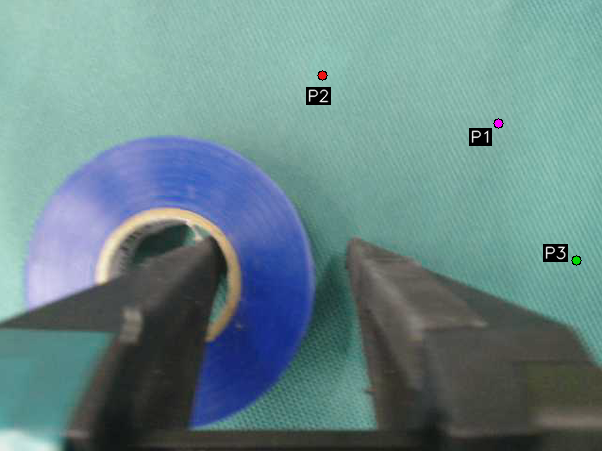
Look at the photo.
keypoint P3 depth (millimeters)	170
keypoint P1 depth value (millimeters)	172
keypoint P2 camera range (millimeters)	173
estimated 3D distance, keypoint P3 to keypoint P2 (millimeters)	87
